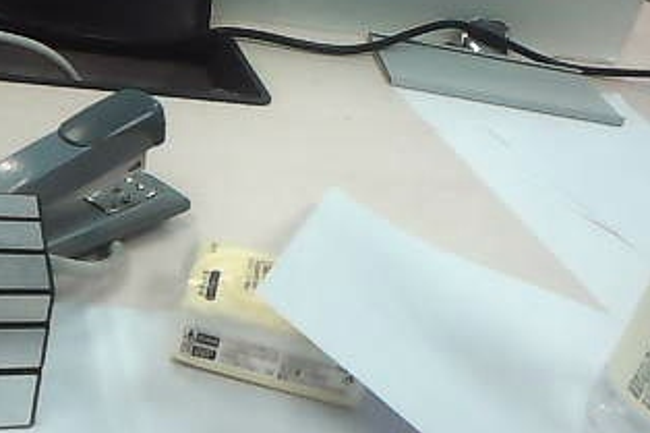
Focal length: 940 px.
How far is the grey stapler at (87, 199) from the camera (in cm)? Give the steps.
True size ≈ 5.4 cm
Edges: (54, 133), (109, 242)
Apparent size = √((109 − 54)² + (242 − 133)²) = 122 px
Distance = focal length × true size ÷ apparent size = 940 × 5.4 ÷ 122 = 41.6 cm
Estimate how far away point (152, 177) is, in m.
0.453
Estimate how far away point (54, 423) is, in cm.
32.2
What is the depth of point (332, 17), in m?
0.743
